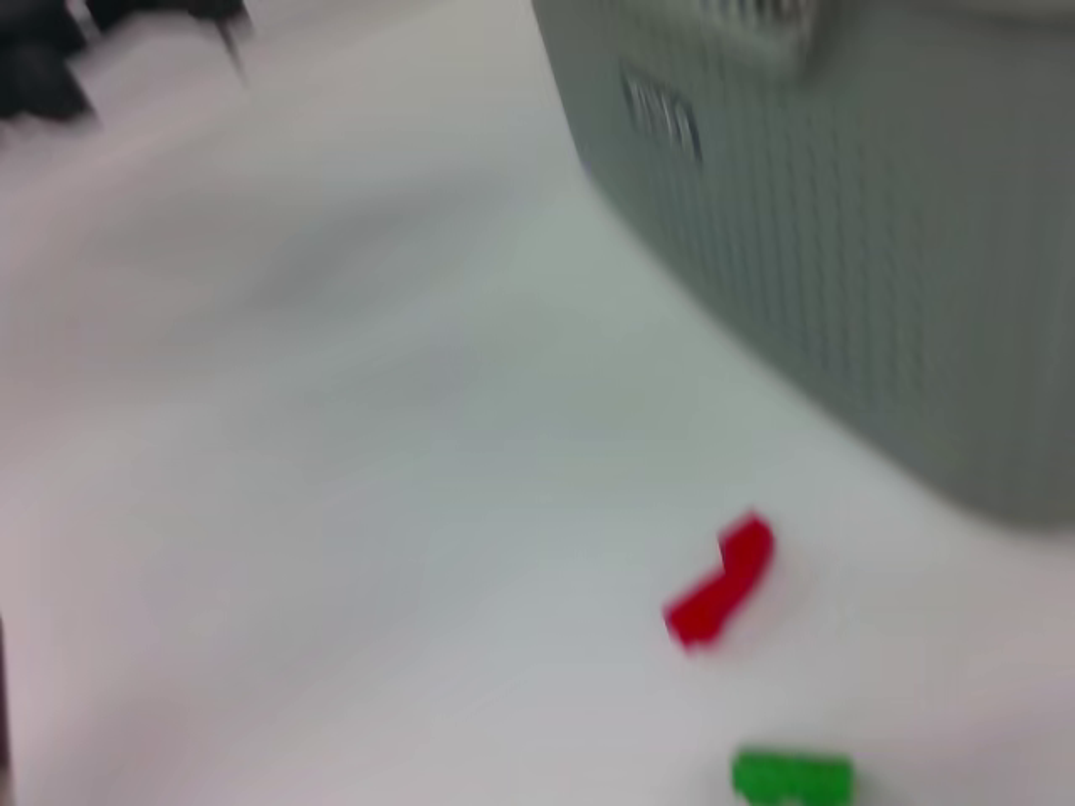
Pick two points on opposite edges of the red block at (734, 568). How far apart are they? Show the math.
Physical size ≈ 5.0 cm
Edges: (678, 641), (768, 525)
Size in the image = sqrt((768 - 678)^2 + (641 - 525)^2) = 147 px
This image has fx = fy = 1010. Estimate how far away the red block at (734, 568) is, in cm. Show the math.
Distance = focal length * physical size / size in the image = 1010 * 5.0 / 147 = 34.4 cm
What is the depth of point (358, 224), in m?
0.573
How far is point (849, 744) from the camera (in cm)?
29.2
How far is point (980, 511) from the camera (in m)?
0.322
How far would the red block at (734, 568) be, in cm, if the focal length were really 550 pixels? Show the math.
Distance = focal length * physical size / size in the image = 550 * 5.0 / 147 = 18.7 cm
